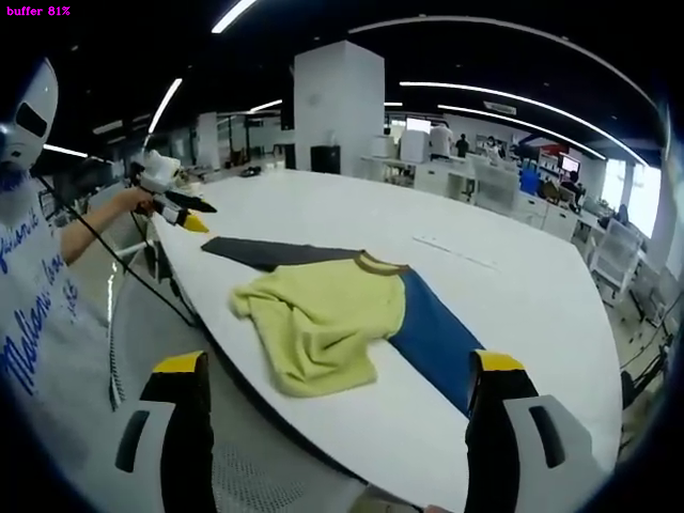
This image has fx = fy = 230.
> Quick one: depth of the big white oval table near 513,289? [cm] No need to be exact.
43cm
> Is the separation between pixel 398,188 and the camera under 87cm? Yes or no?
no
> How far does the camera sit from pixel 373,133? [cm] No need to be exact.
306cm
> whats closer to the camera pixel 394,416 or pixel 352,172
pixel 394,416
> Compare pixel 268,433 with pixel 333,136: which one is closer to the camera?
pixel 268,433
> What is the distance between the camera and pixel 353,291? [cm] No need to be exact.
44cm
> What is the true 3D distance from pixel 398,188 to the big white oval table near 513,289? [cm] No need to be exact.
89cm
